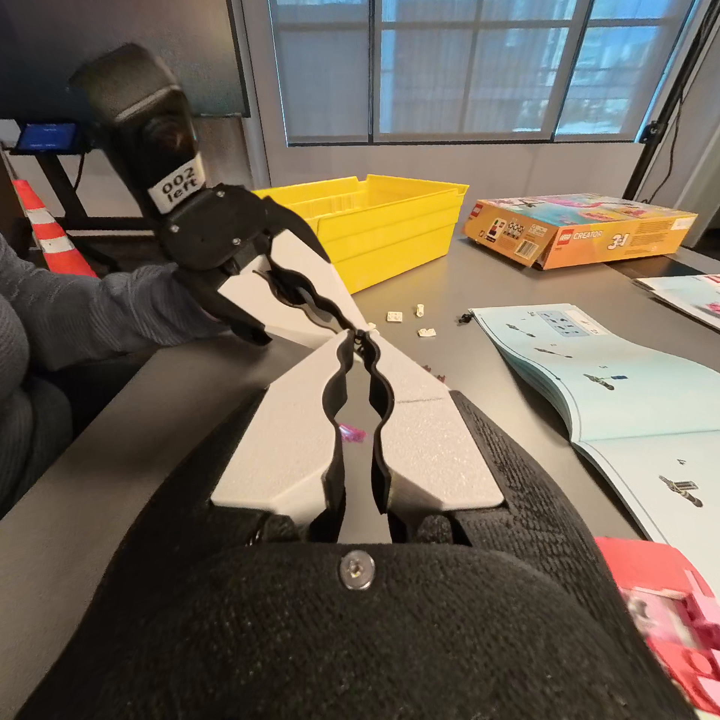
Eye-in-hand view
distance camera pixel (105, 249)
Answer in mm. 2717 millimeters from the camera.
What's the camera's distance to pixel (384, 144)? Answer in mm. Close to 2566 millimeters.
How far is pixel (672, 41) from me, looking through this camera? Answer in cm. Looks like 225.1 centimeters.
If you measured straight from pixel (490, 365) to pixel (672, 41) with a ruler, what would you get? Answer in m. Close to 3.804 meters.
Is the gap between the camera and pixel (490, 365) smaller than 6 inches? No
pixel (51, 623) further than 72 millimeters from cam Yes
